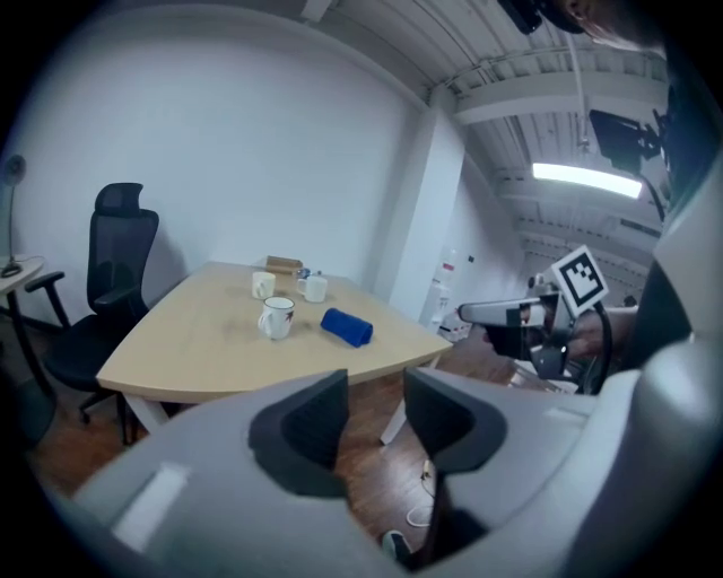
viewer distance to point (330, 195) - 111 cm
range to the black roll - Not in view
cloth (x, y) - (346, 329)
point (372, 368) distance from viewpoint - 39 cm
